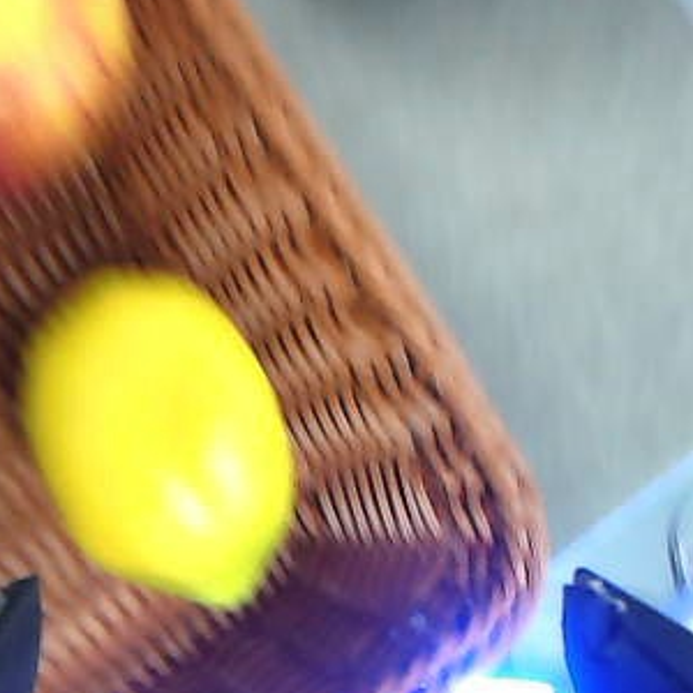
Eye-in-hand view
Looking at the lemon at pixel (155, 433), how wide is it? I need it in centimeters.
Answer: Something like 5.4 cm.
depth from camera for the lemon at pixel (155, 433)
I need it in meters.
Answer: Close to 0.224 m.
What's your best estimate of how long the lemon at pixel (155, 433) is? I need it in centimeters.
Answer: around 8.4 cm
